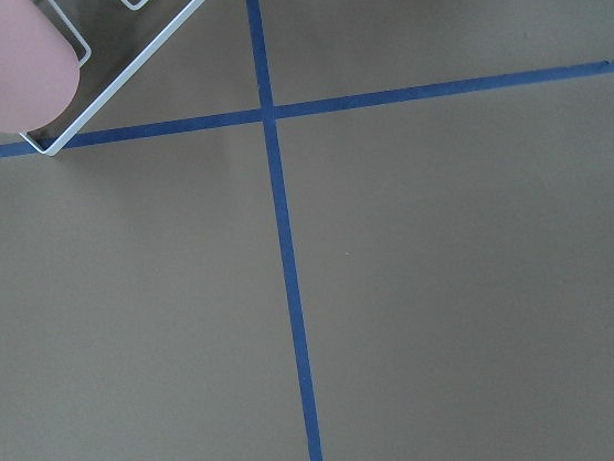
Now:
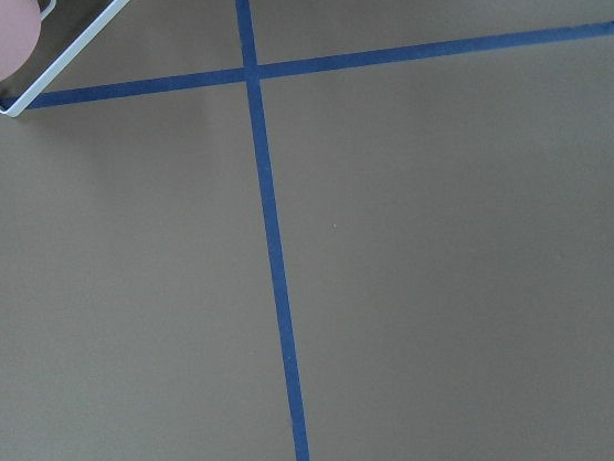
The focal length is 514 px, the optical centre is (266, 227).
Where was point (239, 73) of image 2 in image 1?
[256, 114]
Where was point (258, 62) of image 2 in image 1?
[274, 103]
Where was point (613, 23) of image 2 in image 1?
[606, 63]
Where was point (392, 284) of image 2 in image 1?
[402, 309]
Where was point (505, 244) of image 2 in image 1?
[509, 271]
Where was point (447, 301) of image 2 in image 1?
[455, 325]
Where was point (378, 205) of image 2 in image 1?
[387, 234]
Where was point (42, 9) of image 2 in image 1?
[79, 59]
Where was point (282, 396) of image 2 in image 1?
[298, 416]
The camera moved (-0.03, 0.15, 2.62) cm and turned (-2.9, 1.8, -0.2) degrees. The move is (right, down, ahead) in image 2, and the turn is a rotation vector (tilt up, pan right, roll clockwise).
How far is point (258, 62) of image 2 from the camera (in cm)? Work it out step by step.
Same point in image 1: (274, 103)
Lens distortion: small
With the camera's turn undone = (274, 103) rotated by (2.9, -1.8, 0.2) degrees = (258, 75)
Disparity in y = 75 - 62 = 13 px
Pixels from centre = 75 - 227 = -152 px
Depth = (focal length * move down - pixels from centre * move ahead) / disparity = (514 * 0.15 - (-152) * 2.62) / 13 = (77.1 - (-398.24)) / 13 = 475.34 / 13 = 36.6 cm
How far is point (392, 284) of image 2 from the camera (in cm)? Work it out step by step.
Same point in image 1: (402, 309)
Lens distortion: small
With the camera's turn undone = (402, 309) rotated by (2.9, -1.8, 0.2) degrees = (384, 282)
Disparity in x = 384 - 392 = -8 px, too small to triangulate
Depth: about 37.6 cm
